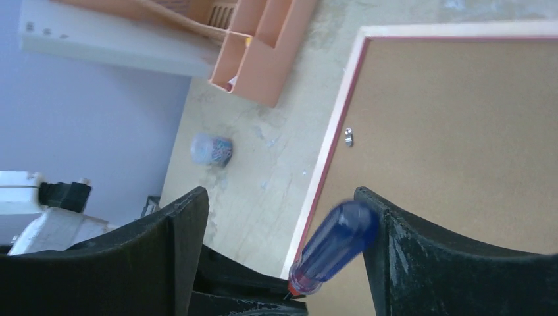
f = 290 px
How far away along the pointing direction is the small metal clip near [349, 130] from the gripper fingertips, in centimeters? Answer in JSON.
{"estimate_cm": 17.4}
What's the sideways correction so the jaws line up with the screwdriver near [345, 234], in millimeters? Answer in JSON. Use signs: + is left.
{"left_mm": -25}
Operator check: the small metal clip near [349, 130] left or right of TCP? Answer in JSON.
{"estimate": "right"}
